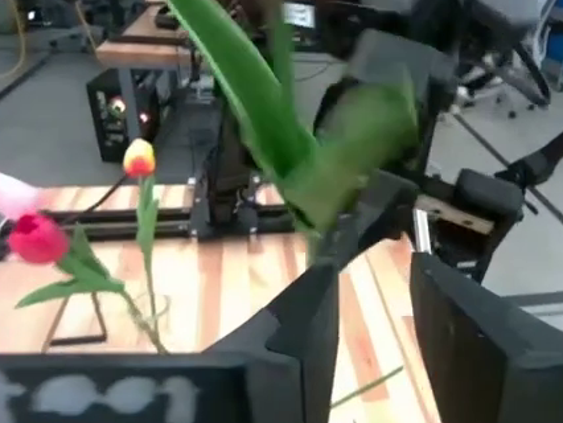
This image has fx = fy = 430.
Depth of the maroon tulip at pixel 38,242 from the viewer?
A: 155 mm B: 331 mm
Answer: B
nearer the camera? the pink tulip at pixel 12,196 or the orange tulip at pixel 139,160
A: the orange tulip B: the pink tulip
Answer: B
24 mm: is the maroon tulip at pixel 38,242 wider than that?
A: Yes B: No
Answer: A
